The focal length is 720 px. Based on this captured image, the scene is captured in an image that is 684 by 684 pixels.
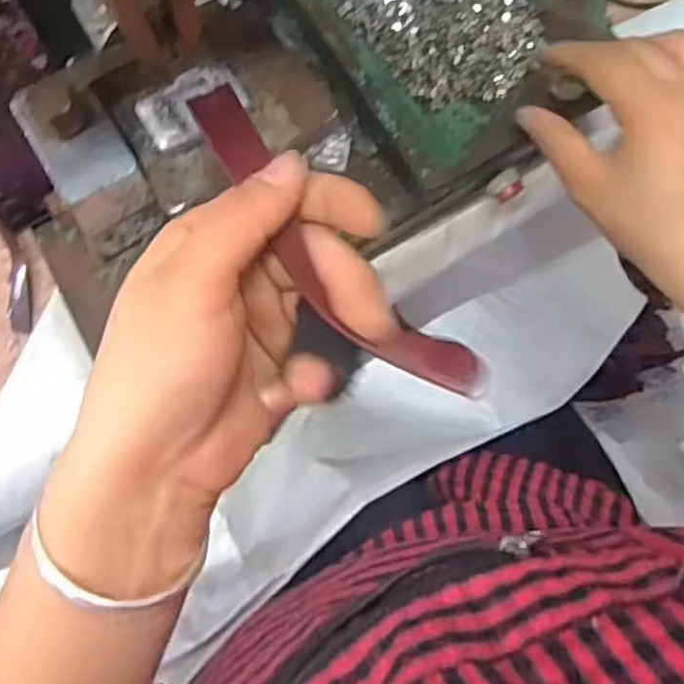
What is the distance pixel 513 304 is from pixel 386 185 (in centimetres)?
27.0

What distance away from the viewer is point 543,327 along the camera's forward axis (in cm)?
65.4

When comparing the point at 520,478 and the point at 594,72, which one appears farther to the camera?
the point at 520,478

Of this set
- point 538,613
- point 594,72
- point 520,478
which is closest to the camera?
point 538,613

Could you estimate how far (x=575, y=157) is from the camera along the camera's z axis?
35.4 cm

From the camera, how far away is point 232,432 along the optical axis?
0.809ft

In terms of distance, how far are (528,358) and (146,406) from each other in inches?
18.24

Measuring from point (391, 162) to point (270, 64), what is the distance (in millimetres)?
146

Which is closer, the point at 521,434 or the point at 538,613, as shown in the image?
the point at 538,613

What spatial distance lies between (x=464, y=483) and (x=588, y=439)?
5.93 inches

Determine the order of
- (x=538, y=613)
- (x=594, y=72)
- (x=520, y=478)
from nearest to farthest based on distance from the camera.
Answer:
(x=538, y=613)
(x=594, y=72)
(x=520, y=478)

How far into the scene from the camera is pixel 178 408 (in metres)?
0.23

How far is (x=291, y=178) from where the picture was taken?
0.765 feet

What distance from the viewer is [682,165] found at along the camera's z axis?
1.046 ft

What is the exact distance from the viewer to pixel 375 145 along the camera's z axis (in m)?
0.41

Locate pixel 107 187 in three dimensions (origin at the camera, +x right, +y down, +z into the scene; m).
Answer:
(-0.090, -0.061, 0.264)

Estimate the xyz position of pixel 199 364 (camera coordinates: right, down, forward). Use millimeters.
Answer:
(-44, 3, 224)

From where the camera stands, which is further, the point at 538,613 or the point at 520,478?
the point at 520,478

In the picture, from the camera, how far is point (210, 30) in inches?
11.22

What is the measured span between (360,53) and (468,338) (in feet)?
0.92

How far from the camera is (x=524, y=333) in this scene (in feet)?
2.11

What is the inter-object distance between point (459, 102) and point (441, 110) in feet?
0.04

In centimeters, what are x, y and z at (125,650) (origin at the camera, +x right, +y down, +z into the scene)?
(-7.9, 10.3, 28.5)
